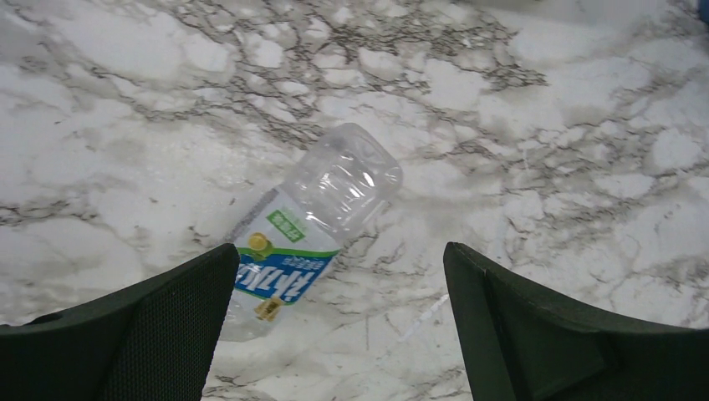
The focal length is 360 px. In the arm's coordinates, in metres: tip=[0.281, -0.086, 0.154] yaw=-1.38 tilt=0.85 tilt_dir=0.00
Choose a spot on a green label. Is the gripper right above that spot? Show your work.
Green label: pixel (282, 223)
Where the gripper would land: (316, 228)
Gap right in the picture ≈ -0.022 m
Gap up in the picture ≈ 0.004 m
Picture right, in the arm's axes = (cos(yaw), sin(yaw)) = (cos(-1.38), sin(-1.38)) = (0.190, -0.982)
Picture up, in the arm's axes = (-sin(yaw), cos(yaw)) = (0.982, 0.190)
Move = gap right × picture right + gap up × picture up = -0.022 × (0.190, -0.982) + 0.004 × (0.982, 0.190) = (0.000, 0.022) m
Target = tip + move = (0.281, -0.086) + (0.000, 0.022) = (0.281, -0.064) m
Length of the move = √(0.000² + 0.022²) = 0.022 m
Lined up (within 0.02 m)? 0.022 ≥ 0.02, so no
